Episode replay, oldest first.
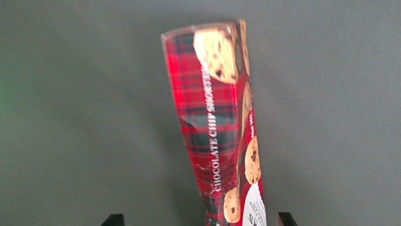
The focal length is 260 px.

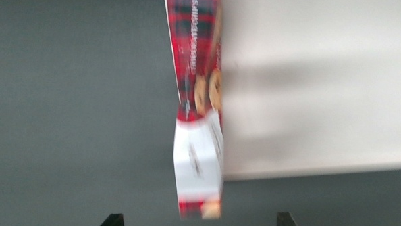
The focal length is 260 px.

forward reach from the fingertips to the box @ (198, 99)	2.3 inches
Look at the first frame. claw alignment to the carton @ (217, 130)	0.5 inches to the right / 2.1 inches up
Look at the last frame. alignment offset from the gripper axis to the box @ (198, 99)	0.1 inches to the left / 2.7 inches up
